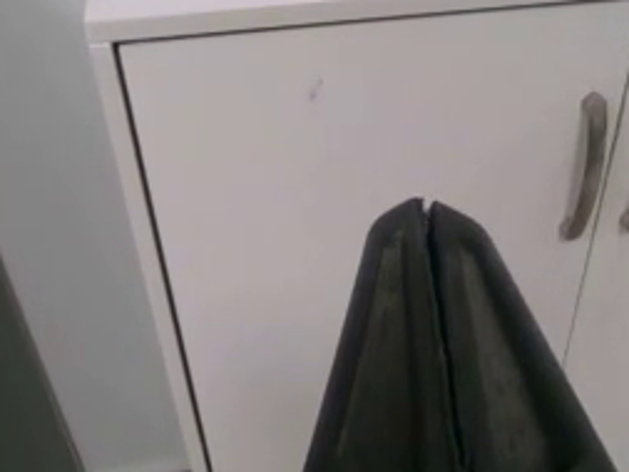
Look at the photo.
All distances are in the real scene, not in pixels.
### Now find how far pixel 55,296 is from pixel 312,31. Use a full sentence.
The actual distance between pixel 312,31 and pixel 55,296 is close to 52.8 cm.

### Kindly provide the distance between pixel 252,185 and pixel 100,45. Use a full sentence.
The estimated distance from pixel 100,45 to pixel 252,185 is 9.6 cm.

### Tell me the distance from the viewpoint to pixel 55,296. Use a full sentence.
Pixel 55,296 has a depth from the camera of 79.9 cm.

